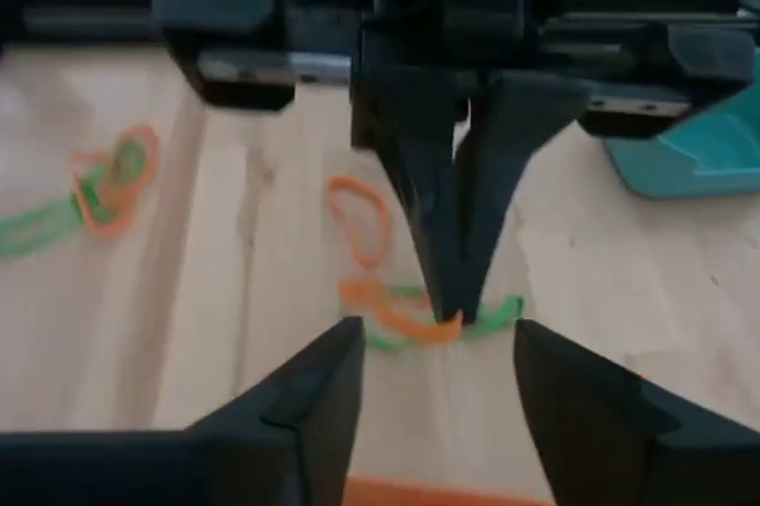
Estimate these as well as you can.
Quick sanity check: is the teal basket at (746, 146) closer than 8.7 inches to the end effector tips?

No

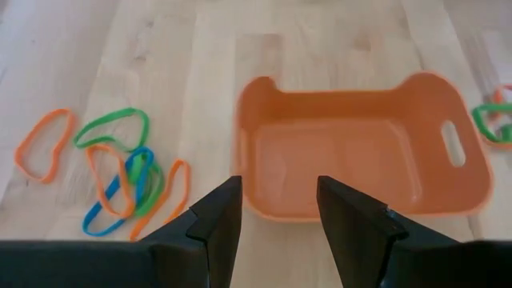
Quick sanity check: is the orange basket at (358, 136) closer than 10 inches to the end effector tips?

Yes

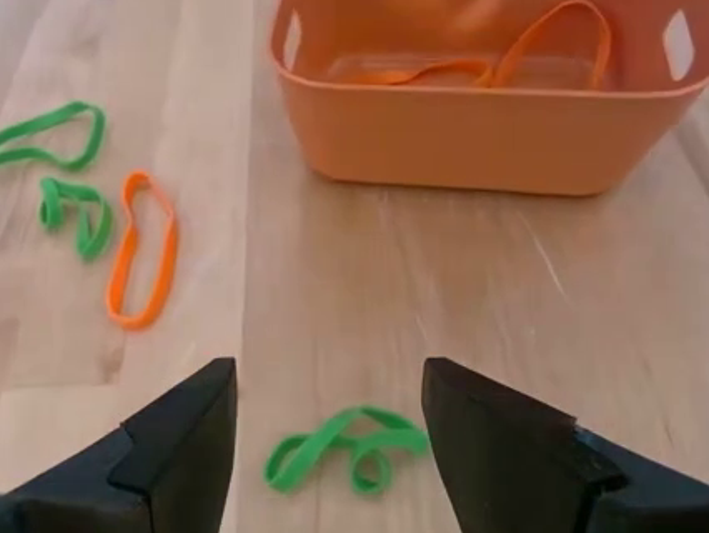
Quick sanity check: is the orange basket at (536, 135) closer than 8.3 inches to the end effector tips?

Yes

